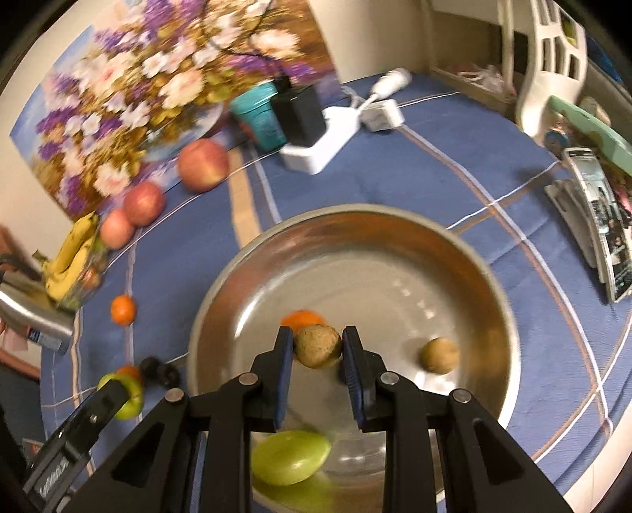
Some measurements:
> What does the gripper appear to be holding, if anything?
It appears to be holding a round, brown, rough-skinned item between its fingertips.
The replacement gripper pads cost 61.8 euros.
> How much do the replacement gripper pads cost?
The replacement gripper pads cost 61.8 euros.
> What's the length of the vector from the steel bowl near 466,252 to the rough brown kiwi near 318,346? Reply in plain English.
Taking depth into account, the steel bowl near 466,252 and the rough brown kiwi near 318,346 are 4.6 inches apart.
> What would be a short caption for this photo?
Robot gripper above a metal bowl of fruit
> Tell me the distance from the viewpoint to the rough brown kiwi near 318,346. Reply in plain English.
From the viewpoint of this photo, the rough brown kiwi near 318,346 is 4.4 inches away.
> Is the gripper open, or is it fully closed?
Partly open
